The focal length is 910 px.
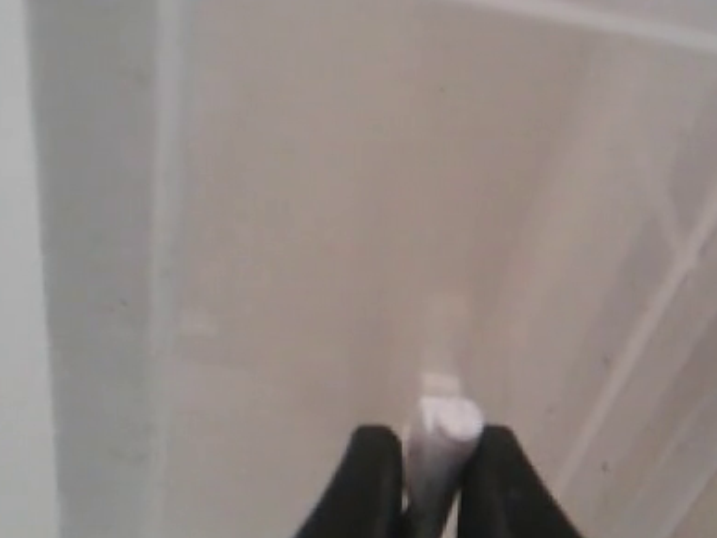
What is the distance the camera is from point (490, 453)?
10.5 centimetres

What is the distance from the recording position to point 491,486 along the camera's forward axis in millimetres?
97

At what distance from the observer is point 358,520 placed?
0.092 meters

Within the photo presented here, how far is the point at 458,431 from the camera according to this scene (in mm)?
106
